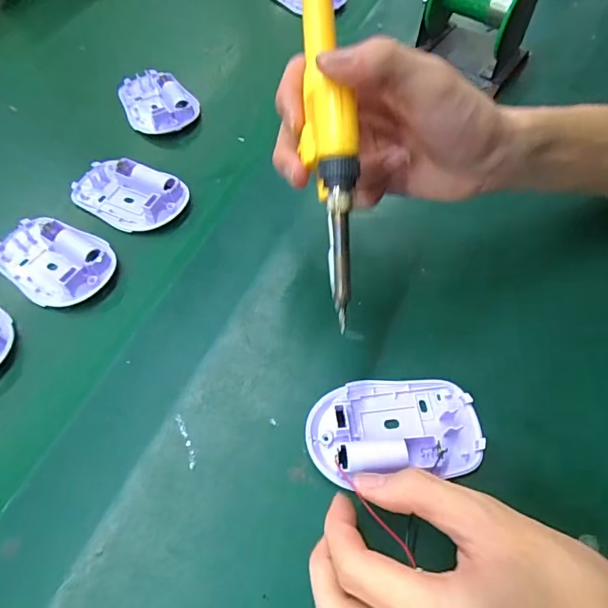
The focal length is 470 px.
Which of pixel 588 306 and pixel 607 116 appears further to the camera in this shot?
pixel 588 306

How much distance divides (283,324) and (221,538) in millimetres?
128

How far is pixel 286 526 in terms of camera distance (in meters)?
0.244

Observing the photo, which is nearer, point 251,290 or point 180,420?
point 180,420

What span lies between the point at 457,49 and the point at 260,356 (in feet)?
1.171

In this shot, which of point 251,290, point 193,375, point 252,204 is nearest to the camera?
point 193,375

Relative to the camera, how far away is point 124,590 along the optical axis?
0.225 m

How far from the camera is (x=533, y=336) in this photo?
1.035 ft

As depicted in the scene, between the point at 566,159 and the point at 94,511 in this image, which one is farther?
the point at 566,159

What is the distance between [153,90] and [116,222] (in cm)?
15.9

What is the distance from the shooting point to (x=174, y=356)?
29.0 centimetres

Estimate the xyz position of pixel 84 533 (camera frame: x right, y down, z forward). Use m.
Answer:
(-0.112, 0.117, 0.237)

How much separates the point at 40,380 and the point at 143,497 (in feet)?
0.334

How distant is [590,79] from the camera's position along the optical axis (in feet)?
1.493

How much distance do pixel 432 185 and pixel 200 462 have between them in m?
0.205

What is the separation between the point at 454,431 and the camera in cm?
26.6

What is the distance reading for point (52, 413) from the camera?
270mm

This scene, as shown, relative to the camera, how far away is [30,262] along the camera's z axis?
0.335m

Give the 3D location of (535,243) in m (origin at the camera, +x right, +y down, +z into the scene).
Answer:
(0.170, -0.045, 0.345)

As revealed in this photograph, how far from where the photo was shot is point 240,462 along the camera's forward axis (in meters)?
0.258

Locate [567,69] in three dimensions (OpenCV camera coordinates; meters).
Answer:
(0.251, -0.222, 0.444)

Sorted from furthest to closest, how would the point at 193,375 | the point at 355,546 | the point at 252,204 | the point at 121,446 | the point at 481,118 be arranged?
1. the point at 252,204
2. the point at 193,375
3. the point at 121,446
4. the point at 481,118
5. the point at 355,546

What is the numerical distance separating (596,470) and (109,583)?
26.1 cm
